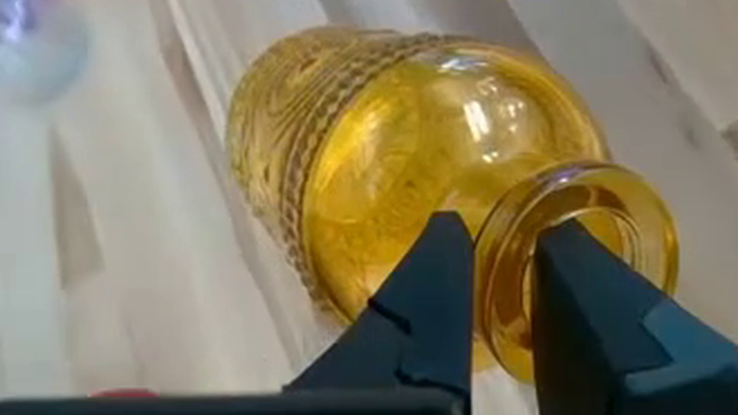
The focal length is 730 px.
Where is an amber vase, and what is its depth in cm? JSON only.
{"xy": [393, 128], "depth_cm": 12.5}
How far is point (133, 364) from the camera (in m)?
0.39
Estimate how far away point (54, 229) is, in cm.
43.5
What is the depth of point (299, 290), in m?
0.36
